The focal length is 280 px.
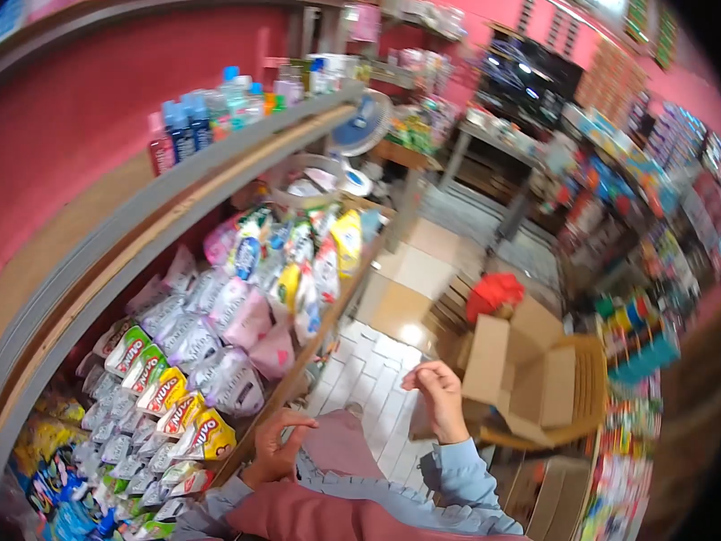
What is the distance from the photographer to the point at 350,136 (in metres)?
1.228

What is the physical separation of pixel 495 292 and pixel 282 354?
1.237 m

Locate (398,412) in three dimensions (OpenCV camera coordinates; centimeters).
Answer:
(22.2, 76.5, 134.8)

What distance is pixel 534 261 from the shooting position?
6.844ft

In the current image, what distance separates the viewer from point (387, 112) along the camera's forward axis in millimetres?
1197

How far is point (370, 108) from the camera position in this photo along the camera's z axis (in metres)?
1.109

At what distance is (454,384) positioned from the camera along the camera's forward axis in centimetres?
37.4

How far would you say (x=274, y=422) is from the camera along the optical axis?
299 mm

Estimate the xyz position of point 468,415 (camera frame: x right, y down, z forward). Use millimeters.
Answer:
(417, 535, 876)

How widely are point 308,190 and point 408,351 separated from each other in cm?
118.0

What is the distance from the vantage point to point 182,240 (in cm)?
58.5

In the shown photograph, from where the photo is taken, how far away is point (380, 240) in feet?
3.350

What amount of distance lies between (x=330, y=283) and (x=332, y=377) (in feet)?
2.661

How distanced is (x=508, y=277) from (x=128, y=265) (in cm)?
168.3

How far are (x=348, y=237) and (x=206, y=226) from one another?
423mm

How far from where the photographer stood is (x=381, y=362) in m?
1.533

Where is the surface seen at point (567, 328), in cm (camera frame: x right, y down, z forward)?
(108.6, 29.8, 111.7)

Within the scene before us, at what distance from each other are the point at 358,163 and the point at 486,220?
1336 mm
